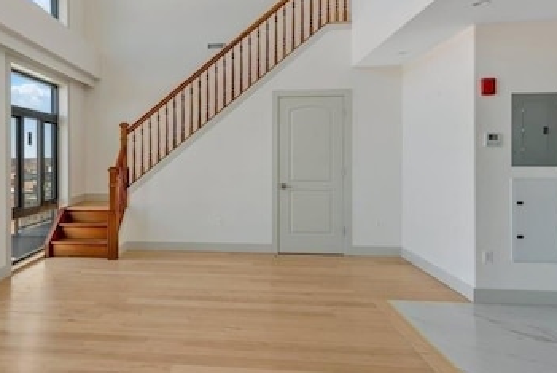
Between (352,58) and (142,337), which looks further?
(352,58)

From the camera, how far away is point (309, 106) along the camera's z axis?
647 cm

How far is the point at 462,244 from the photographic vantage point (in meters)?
5.05

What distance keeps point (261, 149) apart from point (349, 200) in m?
1.46

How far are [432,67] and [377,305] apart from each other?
2.94 meters

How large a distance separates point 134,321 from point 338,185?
3.74m

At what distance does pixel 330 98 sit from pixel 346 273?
2.50m

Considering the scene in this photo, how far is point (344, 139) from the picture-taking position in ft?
21.4

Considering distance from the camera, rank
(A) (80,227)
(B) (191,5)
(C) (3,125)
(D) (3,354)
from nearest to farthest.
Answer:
1. (D) (3,354)
2. (C) (3,125)
3. (A) (80,227)
4. (B) (191,5)

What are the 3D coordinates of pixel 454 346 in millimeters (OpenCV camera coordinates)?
(1292, 1213, 3725)

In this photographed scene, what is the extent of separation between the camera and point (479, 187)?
4755 millimetres

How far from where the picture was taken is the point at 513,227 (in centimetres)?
477

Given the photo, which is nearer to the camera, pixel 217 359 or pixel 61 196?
pixel 217 359

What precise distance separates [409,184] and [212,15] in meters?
4.53

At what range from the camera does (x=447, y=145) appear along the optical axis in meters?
5.25

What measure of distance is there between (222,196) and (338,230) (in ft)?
5.80

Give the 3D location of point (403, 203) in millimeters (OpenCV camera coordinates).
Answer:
(1678, 207, 6561)

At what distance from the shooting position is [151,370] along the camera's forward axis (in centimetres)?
290

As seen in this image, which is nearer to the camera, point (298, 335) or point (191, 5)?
point (298, 335)

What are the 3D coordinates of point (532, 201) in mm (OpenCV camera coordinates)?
(2388, 119, 4766)

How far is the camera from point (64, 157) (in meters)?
6.77

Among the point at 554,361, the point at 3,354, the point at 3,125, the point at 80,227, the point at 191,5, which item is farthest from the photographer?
the point at 191,5

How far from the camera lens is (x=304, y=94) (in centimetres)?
644
